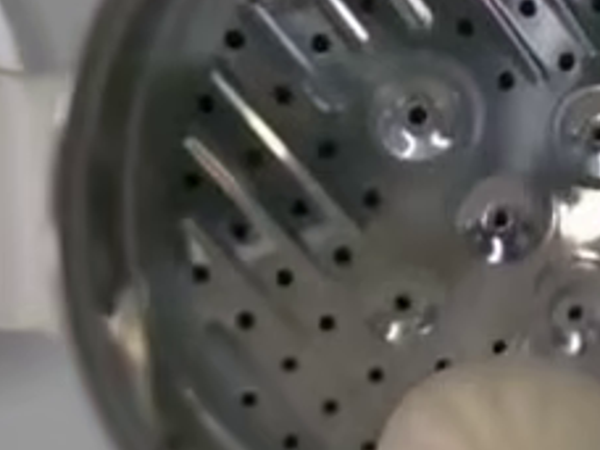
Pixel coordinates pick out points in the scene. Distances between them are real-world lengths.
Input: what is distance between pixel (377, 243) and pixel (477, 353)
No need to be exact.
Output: Approximately 0.06 metres
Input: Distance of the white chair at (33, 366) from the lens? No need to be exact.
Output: I don't see the white chair anywhere in the frame.
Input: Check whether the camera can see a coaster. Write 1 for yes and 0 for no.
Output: 0
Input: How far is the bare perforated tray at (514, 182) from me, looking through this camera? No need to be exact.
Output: Approximately 0.33 metres
